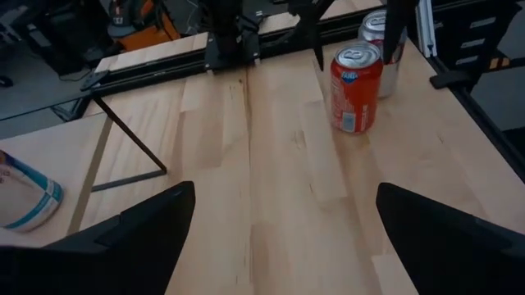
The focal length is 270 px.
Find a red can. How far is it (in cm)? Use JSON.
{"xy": [356, 68], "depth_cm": 32.2}
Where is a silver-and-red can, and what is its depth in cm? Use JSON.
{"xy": [372, 25], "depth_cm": 36.4}
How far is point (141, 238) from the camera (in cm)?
6.8
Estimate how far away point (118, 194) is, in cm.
43.9
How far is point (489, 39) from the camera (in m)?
0.567
